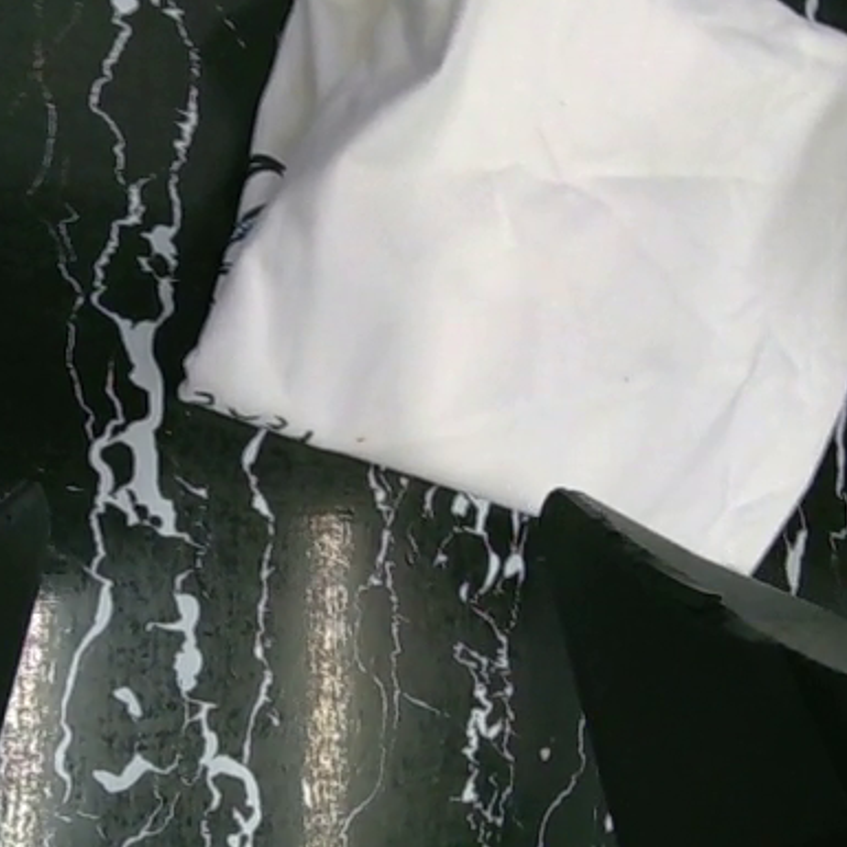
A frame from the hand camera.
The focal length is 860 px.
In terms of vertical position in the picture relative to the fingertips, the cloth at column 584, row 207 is further up.
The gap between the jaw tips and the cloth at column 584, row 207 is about 6.1 inches.
